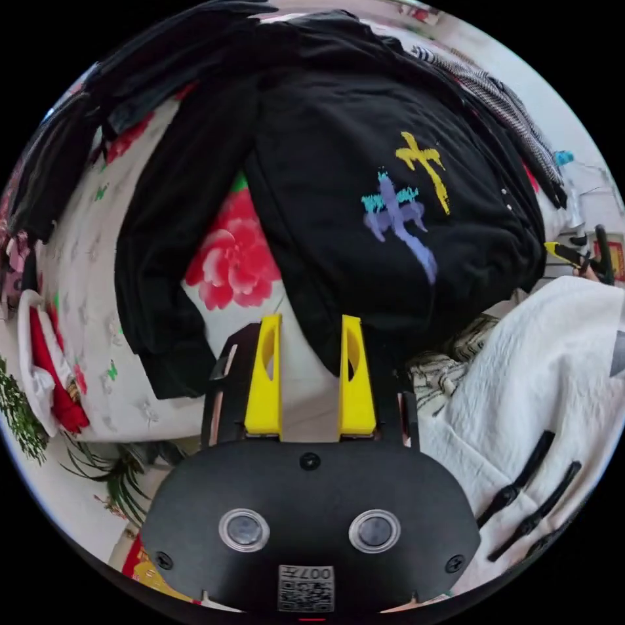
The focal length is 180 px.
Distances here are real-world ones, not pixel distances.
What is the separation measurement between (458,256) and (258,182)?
0.261 meters

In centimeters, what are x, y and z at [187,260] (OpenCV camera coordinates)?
(-15.6, -6.6, 19.5)

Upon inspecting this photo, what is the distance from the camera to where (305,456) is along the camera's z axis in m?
0.047

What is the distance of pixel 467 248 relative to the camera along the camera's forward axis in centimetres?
18.7

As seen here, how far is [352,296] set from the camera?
19.6cm

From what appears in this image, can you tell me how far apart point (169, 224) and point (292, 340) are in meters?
0.204

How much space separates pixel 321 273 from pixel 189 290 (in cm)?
16.7

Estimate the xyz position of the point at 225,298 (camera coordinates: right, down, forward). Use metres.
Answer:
(-0.102, -0.018, 0.203)

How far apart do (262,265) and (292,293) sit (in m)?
0.049

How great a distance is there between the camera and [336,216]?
0.624ft

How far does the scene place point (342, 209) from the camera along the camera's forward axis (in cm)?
19.0

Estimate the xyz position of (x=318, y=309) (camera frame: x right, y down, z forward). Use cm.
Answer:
(0.6, -0.4, 19.8)

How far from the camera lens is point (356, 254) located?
0.189 metres

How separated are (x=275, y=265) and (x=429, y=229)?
0.196m

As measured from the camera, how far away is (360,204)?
0.190 m

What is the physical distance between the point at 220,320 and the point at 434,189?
32.2 centimetres

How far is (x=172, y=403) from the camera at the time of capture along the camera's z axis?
21.2 cm

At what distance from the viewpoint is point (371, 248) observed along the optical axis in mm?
190
